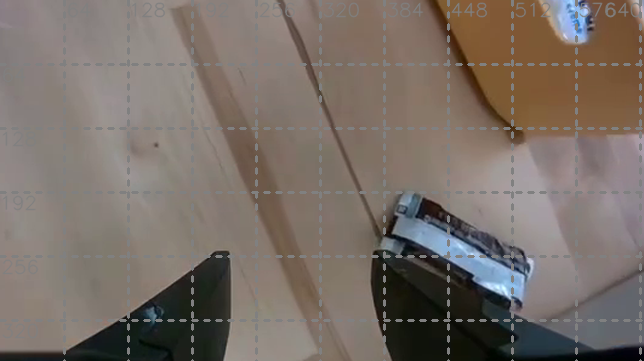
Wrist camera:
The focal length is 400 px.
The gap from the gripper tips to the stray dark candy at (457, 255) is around 9 cm.
